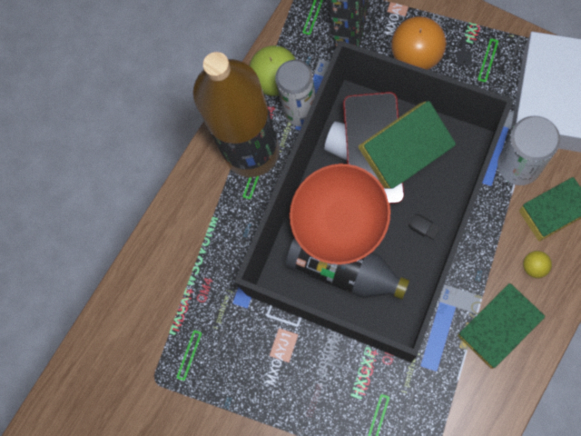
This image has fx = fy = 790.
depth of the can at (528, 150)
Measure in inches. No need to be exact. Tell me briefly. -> The estimated depth of the can at (528, 150) from the camera is 42 inches.
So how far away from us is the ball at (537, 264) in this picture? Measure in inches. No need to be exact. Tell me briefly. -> The camera is separated from the ball at (537, 264) by 44 inches.
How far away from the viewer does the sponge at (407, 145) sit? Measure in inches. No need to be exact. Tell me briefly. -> The depth of the sponge at (407, 145) is 44 inches.
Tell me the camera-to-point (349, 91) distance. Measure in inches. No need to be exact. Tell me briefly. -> The distance between the lens and point (349, 91) is 49 inches.
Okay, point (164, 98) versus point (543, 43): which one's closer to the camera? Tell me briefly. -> Out of point (164, 98) and point (543, 43), closest to the camera is point (543, 43).
